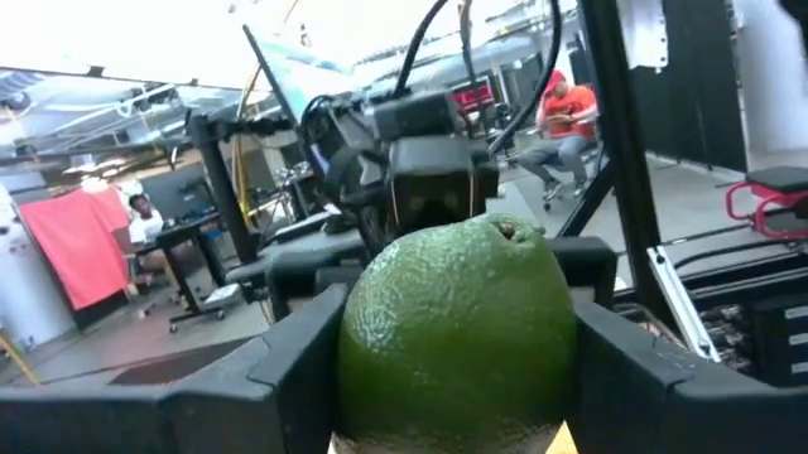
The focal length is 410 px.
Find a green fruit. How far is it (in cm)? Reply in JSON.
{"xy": [458, 332], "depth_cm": 7.6}
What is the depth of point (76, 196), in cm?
493.2
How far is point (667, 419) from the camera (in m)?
0.063
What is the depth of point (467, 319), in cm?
7.6
